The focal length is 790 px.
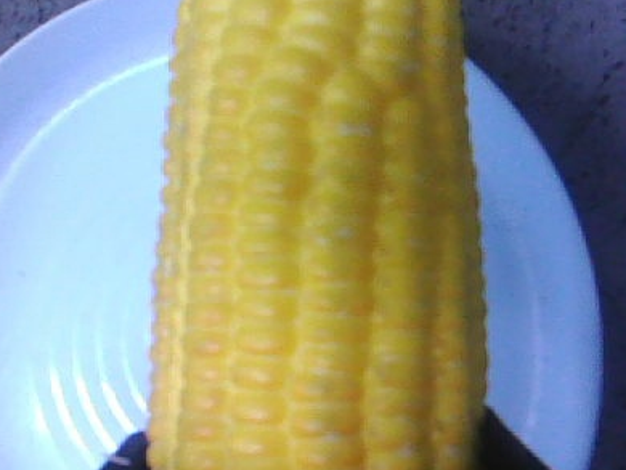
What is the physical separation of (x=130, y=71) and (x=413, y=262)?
145 millimetres

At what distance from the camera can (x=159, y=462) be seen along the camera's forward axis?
93 mm

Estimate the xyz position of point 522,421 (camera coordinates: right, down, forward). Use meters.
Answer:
(0.050, 0.044, 0.187)

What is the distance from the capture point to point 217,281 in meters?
0.091

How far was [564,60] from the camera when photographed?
8.23 inches

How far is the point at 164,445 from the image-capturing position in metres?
0.092

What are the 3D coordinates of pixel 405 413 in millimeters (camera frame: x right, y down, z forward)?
(10, 20, 88)

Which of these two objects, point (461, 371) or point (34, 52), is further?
point (34, 52)

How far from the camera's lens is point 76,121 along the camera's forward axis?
8.55 inches

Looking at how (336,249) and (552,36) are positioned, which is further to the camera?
(552,36)

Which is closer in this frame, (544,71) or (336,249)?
(336,249)

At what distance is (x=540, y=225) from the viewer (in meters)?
0.186

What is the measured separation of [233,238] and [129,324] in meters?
0.128

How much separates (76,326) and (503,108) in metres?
0.124

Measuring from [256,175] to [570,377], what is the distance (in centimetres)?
11.7

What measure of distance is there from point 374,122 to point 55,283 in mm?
147

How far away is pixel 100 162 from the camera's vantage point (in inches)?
8.54

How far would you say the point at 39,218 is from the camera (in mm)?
217

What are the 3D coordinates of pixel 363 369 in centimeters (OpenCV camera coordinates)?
(0.6, 1.5, 8.7)

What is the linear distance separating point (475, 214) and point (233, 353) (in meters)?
0.036

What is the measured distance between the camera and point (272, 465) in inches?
3.32
